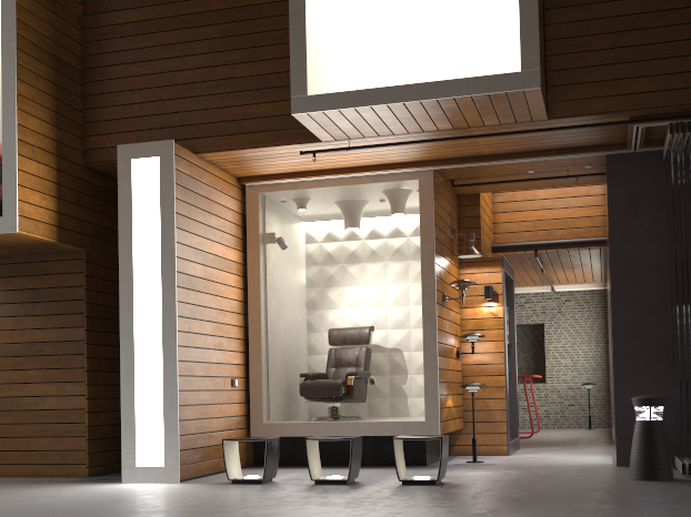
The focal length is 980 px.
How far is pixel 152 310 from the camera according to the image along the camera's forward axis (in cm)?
880

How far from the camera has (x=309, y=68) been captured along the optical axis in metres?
8.30

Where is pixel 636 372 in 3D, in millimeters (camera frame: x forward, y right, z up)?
(9498, 2792, -1099)

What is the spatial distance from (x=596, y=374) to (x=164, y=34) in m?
11.9

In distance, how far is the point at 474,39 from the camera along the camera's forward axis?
9681mm

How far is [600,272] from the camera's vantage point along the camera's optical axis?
15.2m

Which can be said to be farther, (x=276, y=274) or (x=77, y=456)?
(x=276, y=274)

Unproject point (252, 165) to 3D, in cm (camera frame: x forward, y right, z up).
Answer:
(997, -93, 92)

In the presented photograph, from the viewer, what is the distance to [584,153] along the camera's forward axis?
9.61m

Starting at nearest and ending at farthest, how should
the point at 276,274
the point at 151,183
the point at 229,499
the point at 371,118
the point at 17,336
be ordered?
the point at 229,499
the point at 371,118
the point at 151,183
the point at 17,336
the point at 276,274

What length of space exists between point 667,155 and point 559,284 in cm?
792

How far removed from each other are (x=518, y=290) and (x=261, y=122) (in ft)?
30.6

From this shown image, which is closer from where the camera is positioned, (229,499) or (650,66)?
(229,499)

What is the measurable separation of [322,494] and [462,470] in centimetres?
231

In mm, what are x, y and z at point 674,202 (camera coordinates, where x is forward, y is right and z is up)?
(8958, 2930, 489)

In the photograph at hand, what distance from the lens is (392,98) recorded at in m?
8.01

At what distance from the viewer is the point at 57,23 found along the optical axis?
9.43m

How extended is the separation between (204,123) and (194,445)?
304 cm

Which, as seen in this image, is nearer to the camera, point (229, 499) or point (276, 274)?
point (229, 499)

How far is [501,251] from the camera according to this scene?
498 inches

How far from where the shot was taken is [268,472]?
834 centimetres

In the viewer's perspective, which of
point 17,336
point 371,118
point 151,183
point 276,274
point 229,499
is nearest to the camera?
point 229,499

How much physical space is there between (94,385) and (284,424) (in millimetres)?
1996
